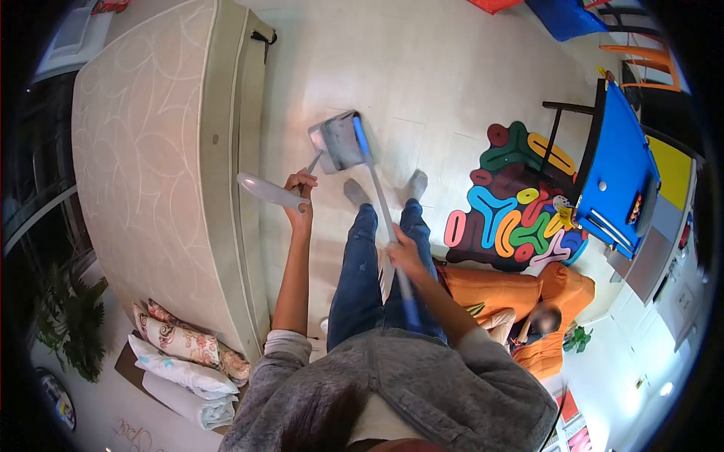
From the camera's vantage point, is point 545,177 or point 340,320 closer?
point 340,320

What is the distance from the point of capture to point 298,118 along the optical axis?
0.938 metres

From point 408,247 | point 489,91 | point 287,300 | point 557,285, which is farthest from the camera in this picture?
point 557,285

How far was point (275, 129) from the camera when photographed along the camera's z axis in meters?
0.957

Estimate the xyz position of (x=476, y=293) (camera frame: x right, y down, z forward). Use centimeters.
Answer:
(61.9, 37.3, 105.9)

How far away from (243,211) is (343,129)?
0.558 m

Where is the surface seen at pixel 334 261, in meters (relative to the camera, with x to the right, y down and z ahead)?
(-0.122, 0.200, 1.184)

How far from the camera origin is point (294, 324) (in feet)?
1.197

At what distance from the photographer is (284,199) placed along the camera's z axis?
354 mm

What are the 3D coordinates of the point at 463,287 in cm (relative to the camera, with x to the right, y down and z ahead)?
(53.5, 33.1, 105.9)

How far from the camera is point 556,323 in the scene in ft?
3.531

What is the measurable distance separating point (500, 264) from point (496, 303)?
0.886 ft

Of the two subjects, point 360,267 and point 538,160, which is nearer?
point 360,267

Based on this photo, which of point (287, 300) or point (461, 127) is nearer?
point (287, 300)

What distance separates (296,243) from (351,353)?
0.213 metres

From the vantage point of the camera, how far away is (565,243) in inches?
43.69

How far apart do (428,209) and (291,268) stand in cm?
89.2

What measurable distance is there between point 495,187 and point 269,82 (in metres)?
1.209

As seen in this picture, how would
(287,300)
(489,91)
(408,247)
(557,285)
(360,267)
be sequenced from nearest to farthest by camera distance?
(287,300) < (408,247) < (360,267) < (489,91) < (557,285)

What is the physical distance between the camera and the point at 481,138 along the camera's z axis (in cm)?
93.5

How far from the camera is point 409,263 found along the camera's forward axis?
484mm

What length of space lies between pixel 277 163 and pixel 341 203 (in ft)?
1.200

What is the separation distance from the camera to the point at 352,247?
73.1 cm
